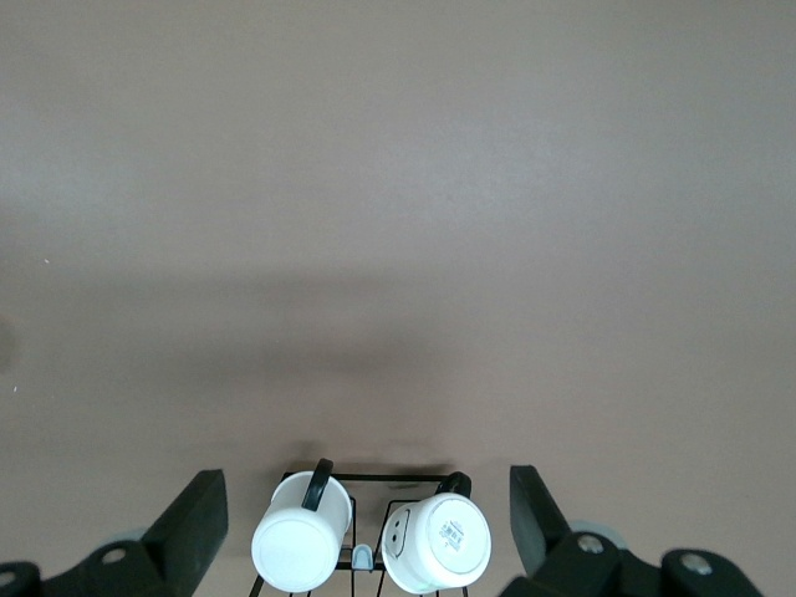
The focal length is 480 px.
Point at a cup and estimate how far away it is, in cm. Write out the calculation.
Location: (296, 541)
Opposite edges: (266, 512), (342, 538)
Size in pixels = sqrt((342 - 266)^2 + (538 - 512)^2) = 80 px
Physical size: about 8.3 cm
Distance = focal length * physical size / size in pixels = 480 * 8.3 / 80 = 49.8 cm
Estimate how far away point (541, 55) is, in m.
0.530
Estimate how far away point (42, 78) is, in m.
0.541
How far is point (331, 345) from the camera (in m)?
0.592
